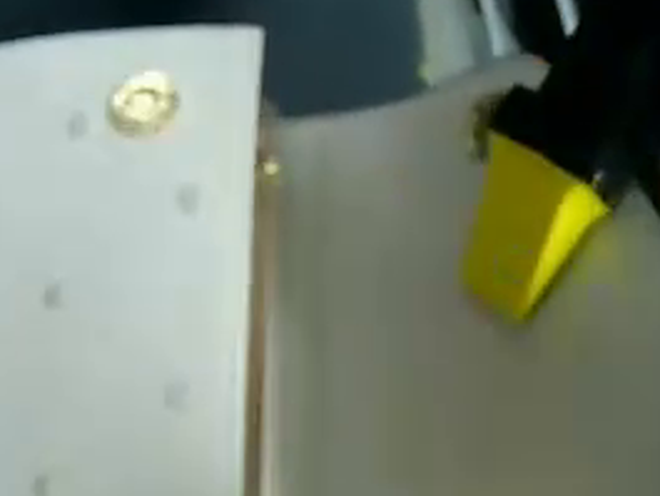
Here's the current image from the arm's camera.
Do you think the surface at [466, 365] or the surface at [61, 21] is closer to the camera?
the surface at [466, 365]
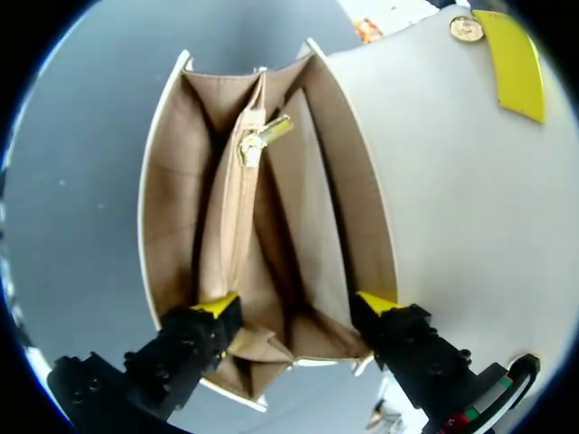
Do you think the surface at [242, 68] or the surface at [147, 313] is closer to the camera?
the surface at [147, 313]
